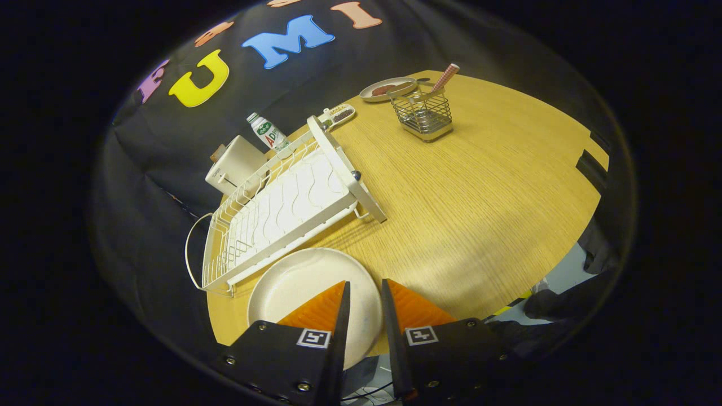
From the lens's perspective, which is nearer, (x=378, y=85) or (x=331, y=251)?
(x=331, y=251)

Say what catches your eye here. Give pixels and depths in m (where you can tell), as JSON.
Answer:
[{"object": "white dish rack", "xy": [282, 208], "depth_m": 0.351}, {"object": "narrow tray", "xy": [338, 114], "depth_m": 0.481}, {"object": "green-labelled bottle", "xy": [265, 131], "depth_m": 0.407}, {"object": "cream plate", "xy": [299, 290], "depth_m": 0.210}, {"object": "white box", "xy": [237, 163], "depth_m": 0.382}, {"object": "spoon", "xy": [445, 76]}]

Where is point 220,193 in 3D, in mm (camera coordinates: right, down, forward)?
(-765, -102, 748)

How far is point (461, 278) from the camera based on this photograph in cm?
14.2

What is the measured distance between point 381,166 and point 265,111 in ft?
2.226

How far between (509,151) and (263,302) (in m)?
0.439

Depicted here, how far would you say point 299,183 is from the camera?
0.374 meters

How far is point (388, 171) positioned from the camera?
0.276m

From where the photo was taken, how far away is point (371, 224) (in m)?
0.231

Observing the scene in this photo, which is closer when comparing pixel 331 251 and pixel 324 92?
pixel 331 251

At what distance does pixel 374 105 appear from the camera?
47.7 centimetres

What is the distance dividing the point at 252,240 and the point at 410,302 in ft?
1.169

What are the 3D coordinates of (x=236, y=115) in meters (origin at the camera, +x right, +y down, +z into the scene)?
(-0.556, -0.462, 0.538)

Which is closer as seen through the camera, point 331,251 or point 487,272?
point 487,272

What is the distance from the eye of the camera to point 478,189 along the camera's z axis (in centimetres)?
18.7

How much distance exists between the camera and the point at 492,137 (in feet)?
0.708

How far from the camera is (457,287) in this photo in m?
0.138

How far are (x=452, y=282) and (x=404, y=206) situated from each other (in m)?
0.118
